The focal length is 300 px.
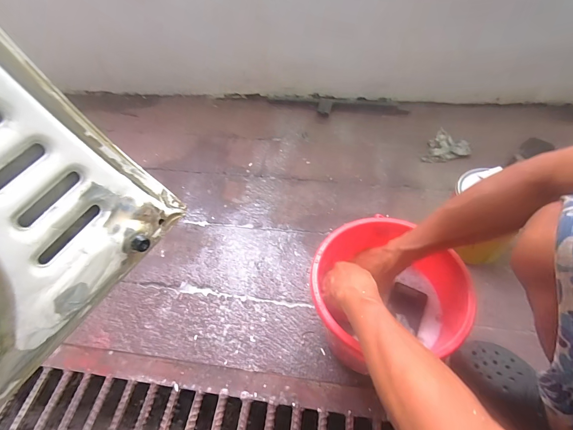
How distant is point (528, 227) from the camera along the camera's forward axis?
0.33 metres

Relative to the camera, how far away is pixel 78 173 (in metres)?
0.24

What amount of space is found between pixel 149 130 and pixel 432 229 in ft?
3.57

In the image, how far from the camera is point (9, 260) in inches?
8.26

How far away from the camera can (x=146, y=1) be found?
1008 millimetres

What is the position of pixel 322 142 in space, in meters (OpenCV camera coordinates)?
(0.128, -0.254, 1.058)

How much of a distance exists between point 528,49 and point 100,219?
1.42 meters

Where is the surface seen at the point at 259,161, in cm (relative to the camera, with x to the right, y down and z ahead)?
(-9.2, -17.9, 101.0)

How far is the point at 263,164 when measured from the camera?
100.2 cm

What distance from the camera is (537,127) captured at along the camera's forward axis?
3.647 feet

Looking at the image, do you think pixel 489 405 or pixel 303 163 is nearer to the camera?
pixel 489 405

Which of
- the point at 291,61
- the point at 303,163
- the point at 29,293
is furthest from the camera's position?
the point at 291,61

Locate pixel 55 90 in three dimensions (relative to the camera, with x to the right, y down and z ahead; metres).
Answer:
(-0.168, -0.091, 0.219)

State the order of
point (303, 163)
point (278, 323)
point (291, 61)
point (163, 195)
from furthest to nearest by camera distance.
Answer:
point (291, 61) > point (303, 163) > point (278, 323) > point (163, 195)

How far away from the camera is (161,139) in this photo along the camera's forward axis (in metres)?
1.12

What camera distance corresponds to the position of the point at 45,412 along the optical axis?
591mm

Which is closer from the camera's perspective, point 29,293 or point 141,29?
point 29,293

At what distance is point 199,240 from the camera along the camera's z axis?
2.685 ft

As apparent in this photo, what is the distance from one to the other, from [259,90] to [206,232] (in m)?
0.70

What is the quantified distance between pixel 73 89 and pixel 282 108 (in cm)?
90.1

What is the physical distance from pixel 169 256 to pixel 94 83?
3.169 feet

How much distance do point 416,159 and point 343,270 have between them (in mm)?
681
